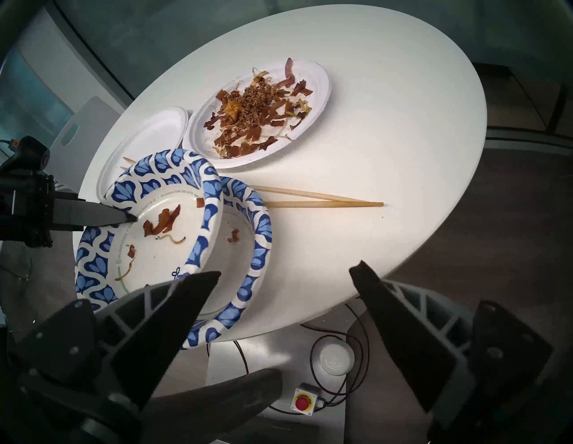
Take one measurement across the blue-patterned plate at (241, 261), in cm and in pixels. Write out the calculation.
Actual size ≈ 13.6 cm
Opposite edges: (219, 336), (252, 188)
Size in pixels = √((252 - 219)² + (336 - 188)²) = 152 px
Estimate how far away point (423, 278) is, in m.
0.768
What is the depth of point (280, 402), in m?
0.676
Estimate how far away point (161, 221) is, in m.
0.232
